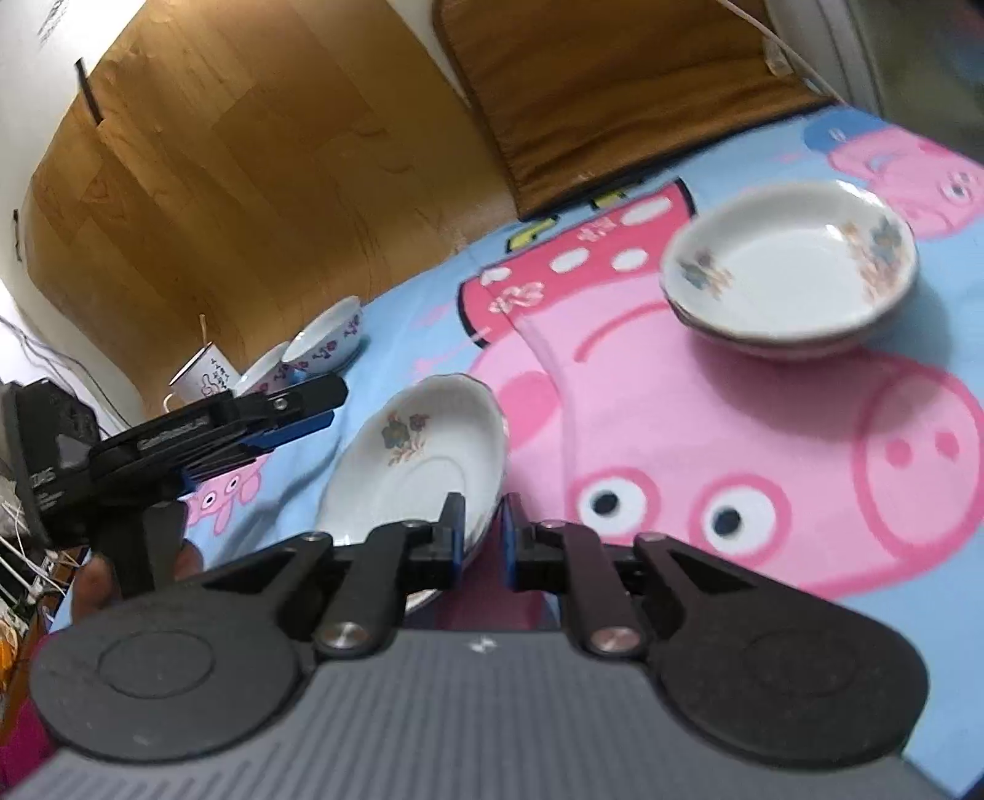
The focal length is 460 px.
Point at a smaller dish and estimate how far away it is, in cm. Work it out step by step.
Position in the image: (329, 340)
Edge pixels: (300, 370), (361, 309)
Span in pixels = sqrt((361 - 300)^2 + (370 - 309)^2) = 86 px
Real span: about 7.3 cm
Distance from the camera = focal length * real span / span in pixels = 460 * 7.3 / 86 = 39.0 cm
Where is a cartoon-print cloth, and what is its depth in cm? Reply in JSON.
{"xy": [835, 479], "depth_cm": 10.9}
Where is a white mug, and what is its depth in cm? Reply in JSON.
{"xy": [206, 373], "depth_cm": 51.9}
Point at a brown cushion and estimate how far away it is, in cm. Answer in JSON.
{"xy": [579, 90], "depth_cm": 39.1}
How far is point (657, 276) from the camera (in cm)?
22.7
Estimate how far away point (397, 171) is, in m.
0.48
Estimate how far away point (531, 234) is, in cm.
39.1
